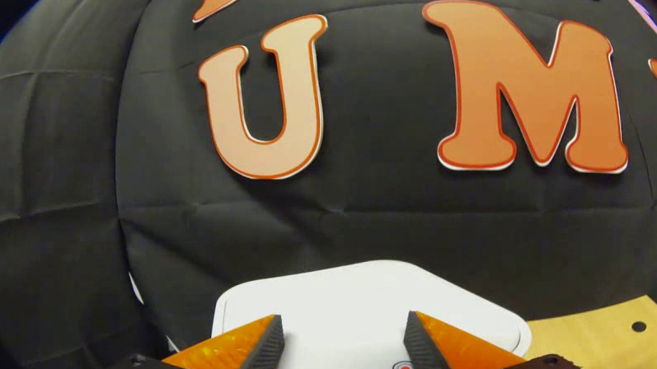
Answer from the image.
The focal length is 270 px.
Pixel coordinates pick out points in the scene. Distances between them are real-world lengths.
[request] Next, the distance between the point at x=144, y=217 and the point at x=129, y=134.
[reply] Around 10.4 inches.
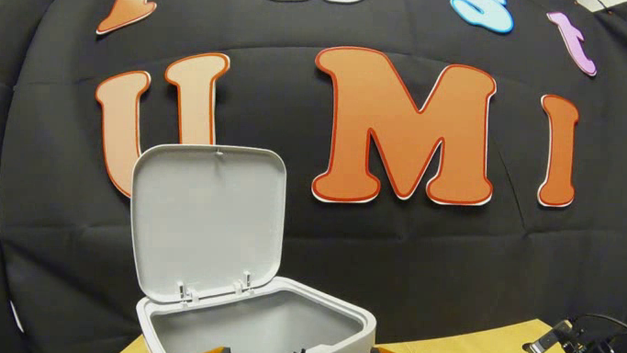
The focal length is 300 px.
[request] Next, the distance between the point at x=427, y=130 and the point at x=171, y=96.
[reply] Around 19.8 inches.
